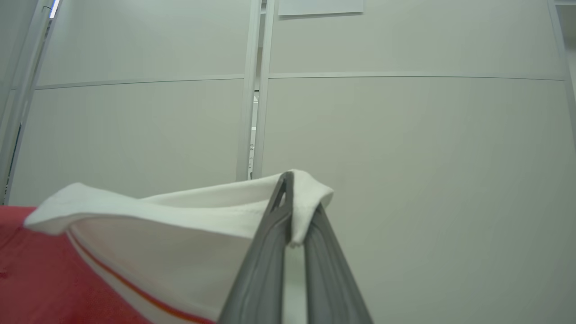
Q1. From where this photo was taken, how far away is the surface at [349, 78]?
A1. About 0.740 meters.

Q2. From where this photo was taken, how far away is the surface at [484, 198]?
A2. About 0.626 meters.

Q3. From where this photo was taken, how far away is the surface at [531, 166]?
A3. About 0.620 meters.

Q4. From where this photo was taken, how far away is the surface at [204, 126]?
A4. About 0.789 meters.

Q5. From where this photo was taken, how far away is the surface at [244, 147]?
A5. About 0.752 meters.

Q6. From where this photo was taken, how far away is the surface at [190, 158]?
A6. About 0.776 meters.

